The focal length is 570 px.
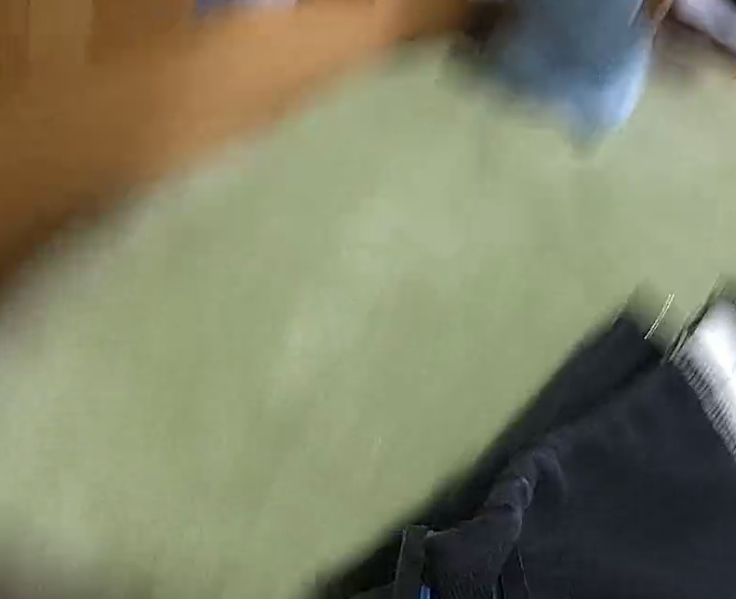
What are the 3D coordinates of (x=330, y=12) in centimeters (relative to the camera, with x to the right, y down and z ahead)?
(-2.6, -16.3, 29.5)

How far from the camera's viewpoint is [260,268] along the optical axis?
207mm

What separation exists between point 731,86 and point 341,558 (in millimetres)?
948

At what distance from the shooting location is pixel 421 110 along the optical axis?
33.0 cm

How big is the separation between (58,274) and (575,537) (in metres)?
0.192

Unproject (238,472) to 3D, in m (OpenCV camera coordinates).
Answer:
(-0.037, 0.046, 0.150)

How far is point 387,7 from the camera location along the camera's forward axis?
1.093ft

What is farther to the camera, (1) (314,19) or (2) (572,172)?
(2) (572,172)

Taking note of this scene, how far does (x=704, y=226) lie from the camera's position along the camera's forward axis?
0.376 meters

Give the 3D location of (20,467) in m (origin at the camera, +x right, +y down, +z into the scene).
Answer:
(-0.098, 0.040, 0.132)

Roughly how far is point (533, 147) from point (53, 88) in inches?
11.00

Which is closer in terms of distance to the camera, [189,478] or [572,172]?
[189,478]

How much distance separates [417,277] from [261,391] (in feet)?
0.287

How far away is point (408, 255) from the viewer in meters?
0.238

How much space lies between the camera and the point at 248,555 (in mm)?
134

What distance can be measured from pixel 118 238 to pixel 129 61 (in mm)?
74

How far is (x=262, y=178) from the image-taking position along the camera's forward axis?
0.243 metres

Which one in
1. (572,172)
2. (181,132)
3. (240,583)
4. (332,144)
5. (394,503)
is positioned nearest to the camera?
(240,583)

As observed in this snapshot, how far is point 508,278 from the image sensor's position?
25.1 centimetres

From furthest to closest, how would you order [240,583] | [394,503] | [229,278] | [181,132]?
[181,132] > [229,278] > [394,503] > [240,583]

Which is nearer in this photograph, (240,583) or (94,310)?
(240,583)

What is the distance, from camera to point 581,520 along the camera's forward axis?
0.157 m

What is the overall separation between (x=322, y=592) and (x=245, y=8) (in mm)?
246
